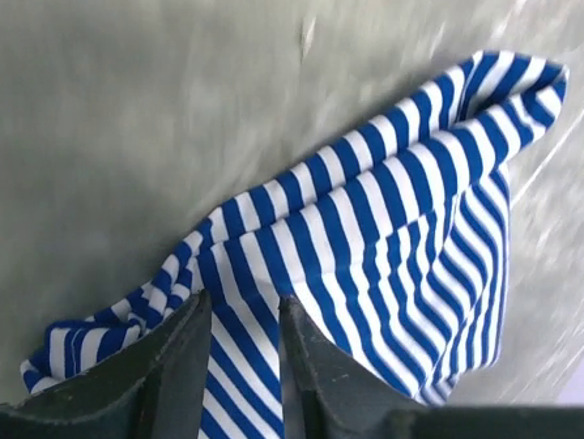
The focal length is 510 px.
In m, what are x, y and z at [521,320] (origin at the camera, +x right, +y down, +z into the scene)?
(0.167, 0.074, 0.377)

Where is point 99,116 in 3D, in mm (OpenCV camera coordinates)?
(-42, -22, 111)

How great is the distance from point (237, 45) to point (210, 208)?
44 millimetres

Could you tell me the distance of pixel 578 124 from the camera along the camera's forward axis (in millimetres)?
286

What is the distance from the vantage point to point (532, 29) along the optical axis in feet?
0.700

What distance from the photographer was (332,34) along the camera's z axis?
0.476ft

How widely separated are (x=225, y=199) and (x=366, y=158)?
4.9 cm

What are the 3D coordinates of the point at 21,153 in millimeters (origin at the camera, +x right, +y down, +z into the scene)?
(-56, -14, 103)

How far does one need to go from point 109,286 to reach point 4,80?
0.057 metres

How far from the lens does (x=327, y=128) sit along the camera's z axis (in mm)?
160

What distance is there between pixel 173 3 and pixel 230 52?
0.75 inches

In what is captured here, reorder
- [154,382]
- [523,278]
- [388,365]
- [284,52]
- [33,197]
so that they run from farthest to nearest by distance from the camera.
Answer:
[523,278]
[388,365]
[284,52]
[33,197]
[154,382]

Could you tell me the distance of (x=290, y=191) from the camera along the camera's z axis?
0.508 ft

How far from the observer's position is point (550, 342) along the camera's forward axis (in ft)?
1.532

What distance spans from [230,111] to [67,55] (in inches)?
1.72

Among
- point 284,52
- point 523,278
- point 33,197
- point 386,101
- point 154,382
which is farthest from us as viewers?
point 523,278

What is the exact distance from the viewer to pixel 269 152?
148 millimetres

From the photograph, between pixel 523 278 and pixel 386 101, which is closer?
pixel 386 101

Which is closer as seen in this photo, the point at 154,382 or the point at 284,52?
the point at 154,382

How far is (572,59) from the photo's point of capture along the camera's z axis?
24.8cm

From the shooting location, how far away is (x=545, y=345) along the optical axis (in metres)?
0.455

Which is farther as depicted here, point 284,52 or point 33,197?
point 284,52

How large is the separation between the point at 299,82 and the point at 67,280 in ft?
0.266
